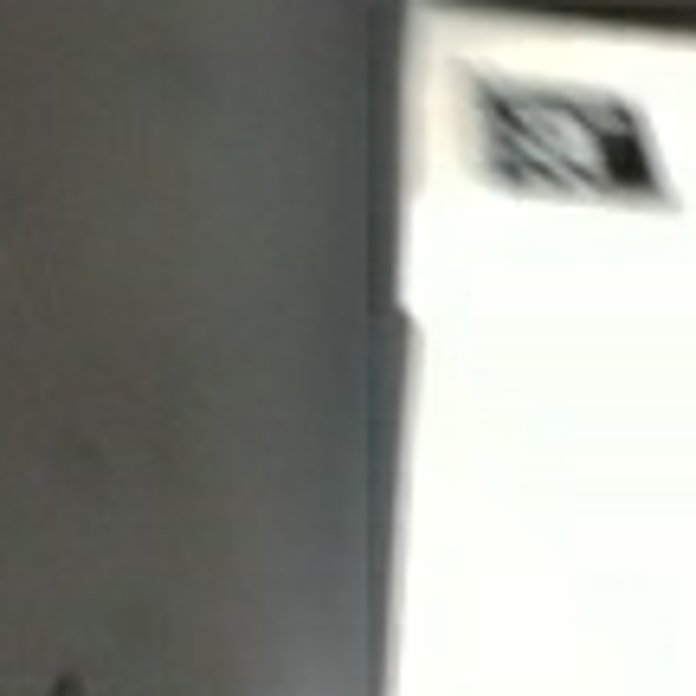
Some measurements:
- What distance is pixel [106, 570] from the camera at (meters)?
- around 0.168 m
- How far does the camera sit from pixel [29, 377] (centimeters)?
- around 16.0 cm
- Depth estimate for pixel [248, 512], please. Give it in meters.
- around 0.165 m
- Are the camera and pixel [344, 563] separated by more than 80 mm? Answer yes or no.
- yes
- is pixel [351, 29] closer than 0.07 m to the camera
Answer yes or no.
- no
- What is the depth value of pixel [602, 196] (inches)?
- around 4.4 in
